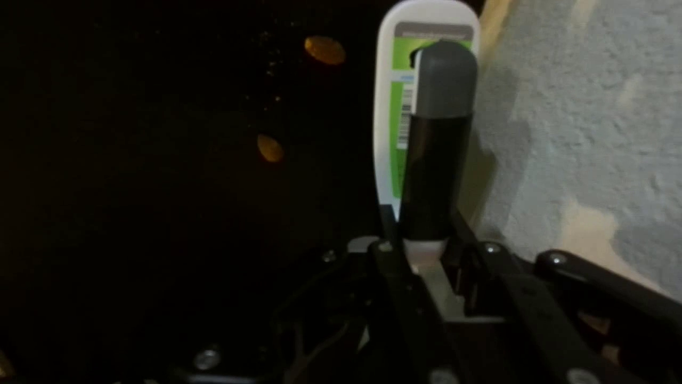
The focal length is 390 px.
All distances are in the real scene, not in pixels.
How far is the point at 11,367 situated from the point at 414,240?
10.32 inches

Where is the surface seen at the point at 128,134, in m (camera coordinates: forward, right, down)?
(0.196, -0.108, -0.030)

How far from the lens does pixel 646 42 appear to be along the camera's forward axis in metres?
0.14

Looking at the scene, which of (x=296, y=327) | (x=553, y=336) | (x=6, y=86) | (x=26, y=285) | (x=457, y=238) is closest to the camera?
(x=553, y=336)

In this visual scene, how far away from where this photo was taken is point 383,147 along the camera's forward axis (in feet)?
0.52

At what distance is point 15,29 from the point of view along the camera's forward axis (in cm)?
16.3

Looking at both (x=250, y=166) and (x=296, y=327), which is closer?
(x=296, y=327)

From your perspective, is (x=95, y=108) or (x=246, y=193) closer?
(x=95, y=108)

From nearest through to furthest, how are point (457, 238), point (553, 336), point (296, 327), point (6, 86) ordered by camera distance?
1. point (553, 336)
2. point (296, 327)
3. point (457, 238)
4. point (6, 86)

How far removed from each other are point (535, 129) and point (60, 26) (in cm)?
21.2

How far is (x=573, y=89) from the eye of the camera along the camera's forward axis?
16.2cm

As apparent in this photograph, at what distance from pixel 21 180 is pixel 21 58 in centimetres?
6.0

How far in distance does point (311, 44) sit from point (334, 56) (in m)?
0.01

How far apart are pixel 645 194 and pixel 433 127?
76mm

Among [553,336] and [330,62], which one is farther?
[330,62]

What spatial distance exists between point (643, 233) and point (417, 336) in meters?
0.10

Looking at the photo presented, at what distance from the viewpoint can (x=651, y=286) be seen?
129 millimetres

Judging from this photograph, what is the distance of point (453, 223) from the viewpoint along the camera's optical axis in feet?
0.49

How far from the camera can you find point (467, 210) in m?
0.22

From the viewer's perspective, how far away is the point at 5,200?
0.19 metres

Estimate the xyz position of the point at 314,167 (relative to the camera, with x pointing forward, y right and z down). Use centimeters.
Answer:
(23.4, -1.8, -1.6)

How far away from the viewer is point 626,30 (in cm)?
14.3

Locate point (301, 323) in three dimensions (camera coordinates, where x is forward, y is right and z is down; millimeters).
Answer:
(103, -11, 34)
